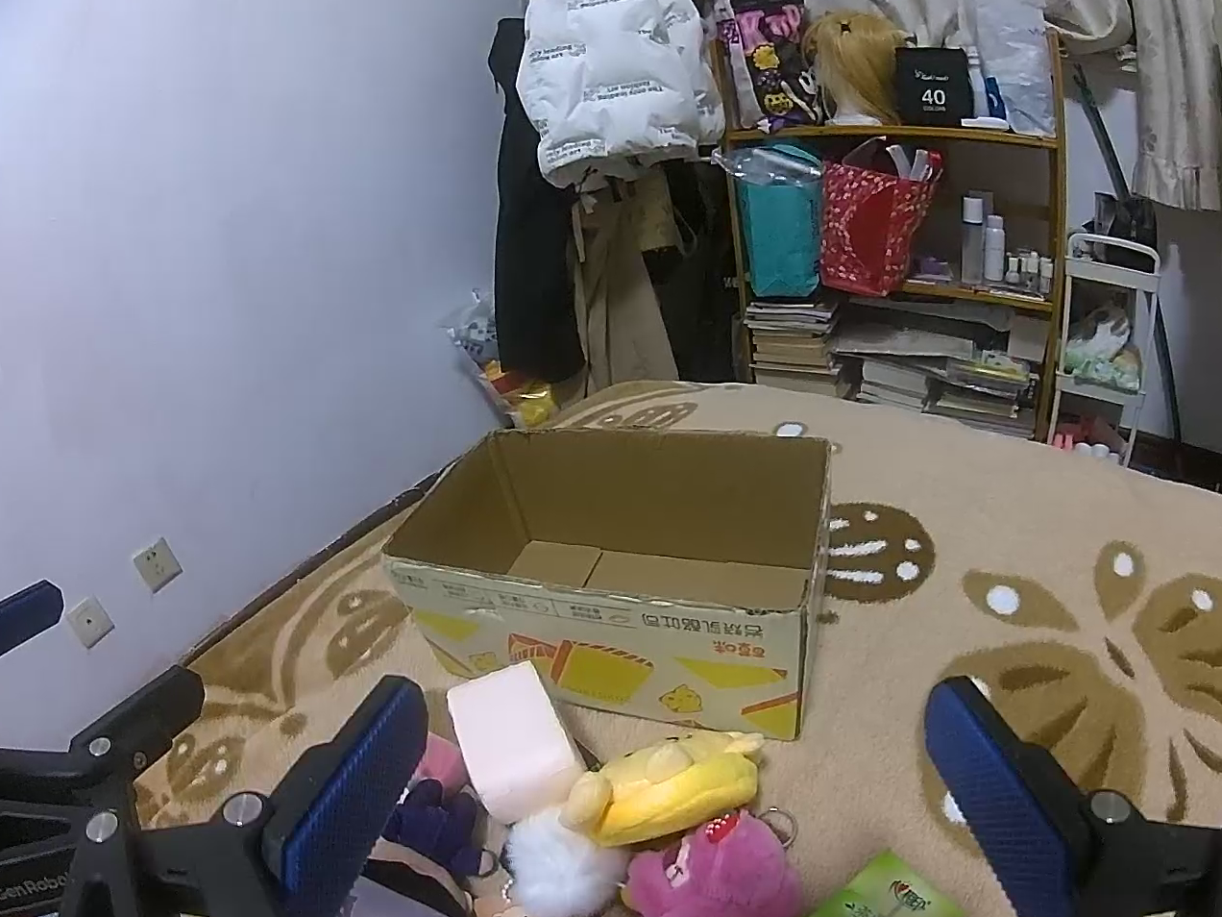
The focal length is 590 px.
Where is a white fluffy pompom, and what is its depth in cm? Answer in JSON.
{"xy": [564, 868], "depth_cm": 23.0}
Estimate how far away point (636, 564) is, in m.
0.454
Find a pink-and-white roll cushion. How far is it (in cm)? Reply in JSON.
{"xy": [511, 743], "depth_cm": 25.6}
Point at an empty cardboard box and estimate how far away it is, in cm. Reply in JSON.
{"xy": [622, 642], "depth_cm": 29.5}
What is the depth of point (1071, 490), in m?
0.462
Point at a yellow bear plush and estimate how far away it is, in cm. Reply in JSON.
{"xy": [670, 786], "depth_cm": 22.9}
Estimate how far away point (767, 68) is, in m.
0.933
